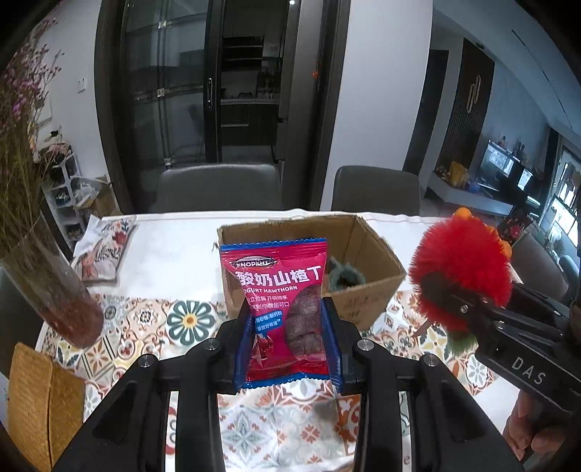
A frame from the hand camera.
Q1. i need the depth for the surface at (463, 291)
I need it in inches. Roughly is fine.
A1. 4

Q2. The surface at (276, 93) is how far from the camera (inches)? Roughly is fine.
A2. 109

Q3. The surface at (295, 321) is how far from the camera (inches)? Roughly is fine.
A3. 4

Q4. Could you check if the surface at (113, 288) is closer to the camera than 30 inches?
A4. yep

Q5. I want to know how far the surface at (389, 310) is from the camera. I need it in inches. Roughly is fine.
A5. 16

